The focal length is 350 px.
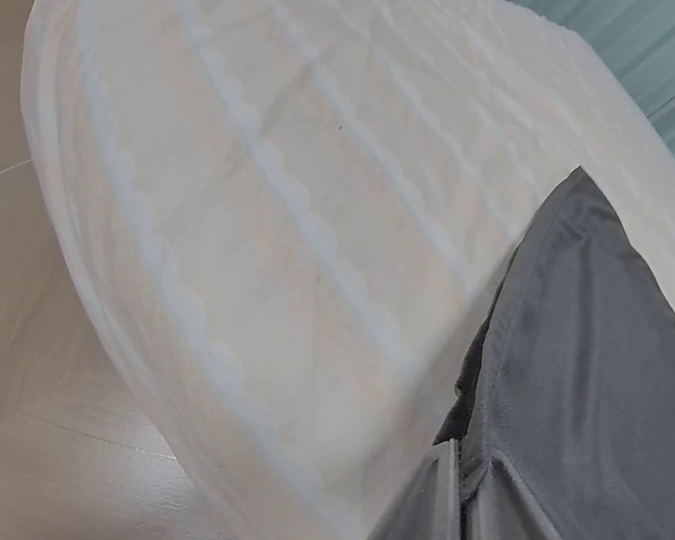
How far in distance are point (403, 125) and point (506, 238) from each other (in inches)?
4.84

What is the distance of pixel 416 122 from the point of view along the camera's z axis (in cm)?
27.5

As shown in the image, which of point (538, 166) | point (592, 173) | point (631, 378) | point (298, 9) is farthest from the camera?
point (592, 173)

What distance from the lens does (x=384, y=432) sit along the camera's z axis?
6.35 inches

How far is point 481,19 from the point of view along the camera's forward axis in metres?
0.494

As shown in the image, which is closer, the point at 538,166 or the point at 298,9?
the point at 298,9

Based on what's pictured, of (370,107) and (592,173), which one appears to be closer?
(370,107)

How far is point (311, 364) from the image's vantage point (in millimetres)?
168

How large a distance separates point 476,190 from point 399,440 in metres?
0.200

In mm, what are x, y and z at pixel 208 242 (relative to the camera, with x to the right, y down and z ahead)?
(-63, -13, 178)

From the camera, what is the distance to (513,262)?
0.235 meters

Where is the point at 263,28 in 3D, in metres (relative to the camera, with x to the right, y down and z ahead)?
(-0.068, -0.183, 0.253)

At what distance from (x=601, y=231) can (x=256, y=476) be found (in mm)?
372

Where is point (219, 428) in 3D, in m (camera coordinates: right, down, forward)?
(-0.057, 0.071, 0.160)

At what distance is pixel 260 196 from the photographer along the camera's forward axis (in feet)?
0.638

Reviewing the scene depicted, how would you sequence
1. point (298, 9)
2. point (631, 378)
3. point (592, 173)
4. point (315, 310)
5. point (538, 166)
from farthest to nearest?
point (592, 173) → point (538, 166) → point (298, 9) → point (631, 378) → point (315, 310)

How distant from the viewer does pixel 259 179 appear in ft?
0.651

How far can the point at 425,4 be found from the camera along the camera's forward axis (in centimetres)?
42.1

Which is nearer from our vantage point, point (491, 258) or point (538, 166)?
point (491, 258)

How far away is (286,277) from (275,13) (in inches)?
9.12

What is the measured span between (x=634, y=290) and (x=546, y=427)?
22.0cm

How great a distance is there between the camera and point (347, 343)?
17.7 centimetres

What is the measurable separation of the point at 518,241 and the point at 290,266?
184 mm
